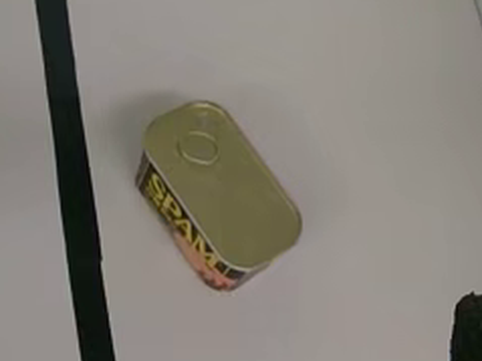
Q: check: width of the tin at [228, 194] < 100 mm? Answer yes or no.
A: yes
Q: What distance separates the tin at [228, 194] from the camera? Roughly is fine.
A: 433 mm
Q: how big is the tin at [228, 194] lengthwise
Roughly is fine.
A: 103 mm
